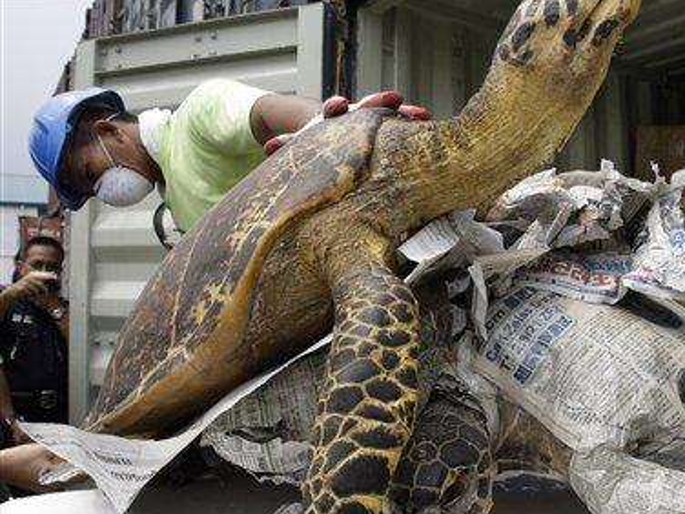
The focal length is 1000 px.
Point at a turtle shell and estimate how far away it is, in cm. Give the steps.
Pixel: (232, 288)
Edge pixels: (119, 431), (370, 110)
Size in the image = √((370 − 119)² + (431 − 110)²) = 407 px
True size ≈ 62.9 cm
Distance = focal length × true size / size in the image = 1000 × 62.9 / 407 = 154.5 cm
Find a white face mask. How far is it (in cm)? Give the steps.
Pixel: (121, 183)
Edge pixels: (97, 139), (141, 201)
Size in the image = √((141 − 97)² + (201 − 139)²) = 76 px
True size ≈ 17.7 cm
Distance = focal length × true size / size in the image = 1000 × 17.7 / 76 = 232.9 cm
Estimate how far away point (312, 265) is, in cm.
150.5
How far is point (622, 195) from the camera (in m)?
1.723
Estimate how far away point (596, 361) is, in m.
1.469
